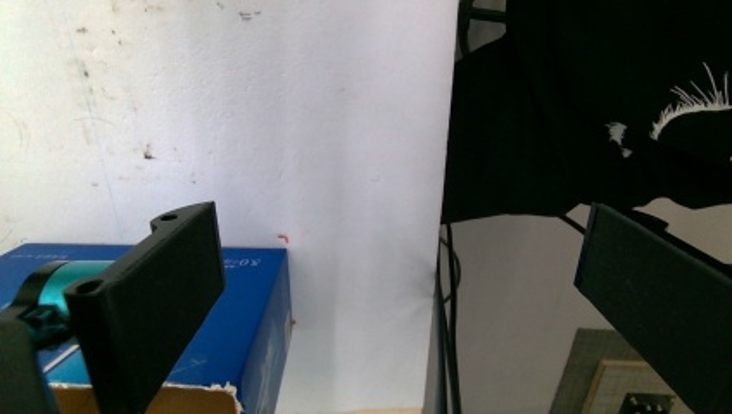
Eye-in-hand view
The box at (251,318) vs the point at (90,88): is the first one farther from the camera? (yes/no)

no

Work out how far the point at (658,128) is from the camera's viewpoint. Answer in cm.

About 31.8 cm.

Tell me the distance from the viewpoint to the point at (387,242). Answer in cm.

Looks like 34.4 cm.

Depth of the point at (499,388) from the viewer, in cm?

I'd estimate 112.0 cm.

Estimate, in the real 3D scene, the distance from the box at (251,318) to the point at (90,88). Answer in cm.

About 22.5 cm.

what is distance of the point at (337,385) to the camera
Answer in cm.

It's about 40.3 cm away.

